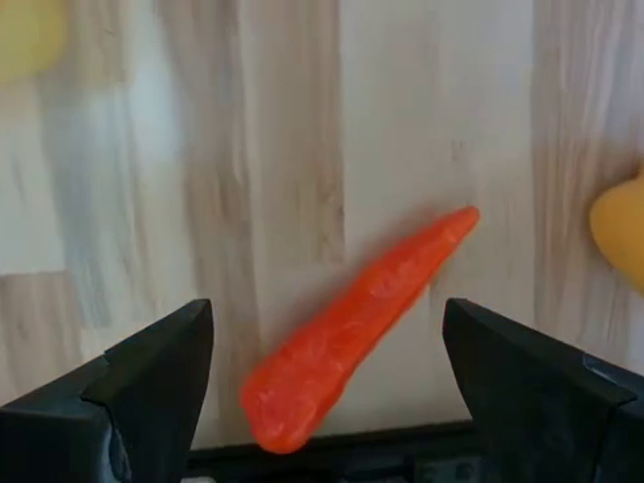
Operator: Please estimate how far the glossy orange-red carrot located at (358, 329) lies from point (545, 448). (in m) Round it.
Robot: ~0.13 m.
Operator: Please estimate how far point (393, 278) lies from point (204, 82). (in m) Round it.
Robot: ~0.12 m.
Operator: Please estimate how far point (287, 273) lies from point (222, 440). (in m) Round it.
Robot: ~0.10 m.
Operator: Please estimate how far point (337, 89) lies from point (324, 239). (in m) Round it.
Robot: ~0.07 m.
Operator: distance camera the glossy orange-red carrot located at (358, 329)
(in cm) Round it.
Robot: ~20 cm.
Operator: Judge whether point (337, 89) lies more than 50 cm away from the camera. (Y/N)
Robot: N.
